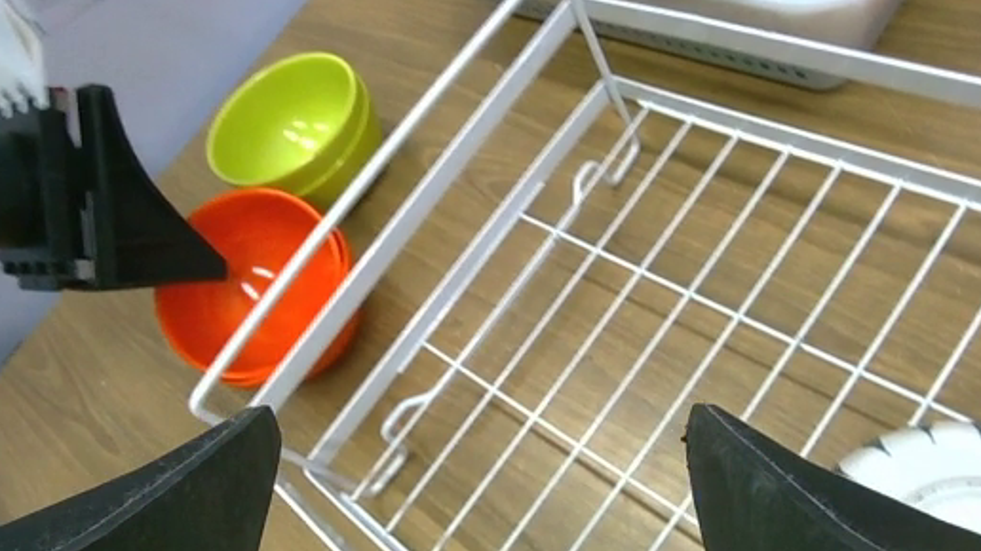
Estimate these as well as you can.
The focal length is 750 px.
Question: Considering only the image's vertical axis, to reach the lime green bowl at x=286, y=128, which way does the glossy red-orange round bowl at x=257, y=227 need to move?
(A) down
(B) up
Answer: B

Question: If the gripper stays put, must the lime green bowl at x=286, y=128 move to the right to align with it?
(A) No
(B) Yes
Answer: B

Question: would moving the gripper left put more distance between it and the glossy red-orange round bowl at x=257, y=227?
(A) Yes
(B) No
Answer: B

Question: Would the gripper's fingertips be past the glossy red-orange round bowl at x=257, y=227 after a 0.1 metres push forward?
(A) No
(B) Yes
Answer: A

